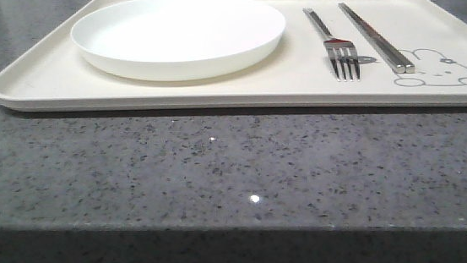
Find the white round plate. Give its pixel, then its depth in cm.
(105, 37), 38.7 cm
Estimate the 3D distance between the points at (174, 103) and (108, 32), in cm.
17.3
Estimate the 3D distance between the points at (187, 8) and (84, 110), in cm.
21.0
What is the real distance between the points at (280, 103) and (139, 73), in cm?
10.4
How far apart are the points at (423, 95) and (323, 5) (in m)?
0.255
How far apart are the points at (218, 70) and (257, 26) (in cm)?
12.7
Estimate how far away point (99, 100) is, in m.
0.258
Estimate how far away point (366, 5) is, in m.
0.498
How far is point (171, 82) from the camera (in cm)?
29.8
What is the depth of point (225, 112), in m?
0.271
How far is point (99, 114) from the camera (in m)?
0.267
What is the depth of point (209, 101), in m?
0.261
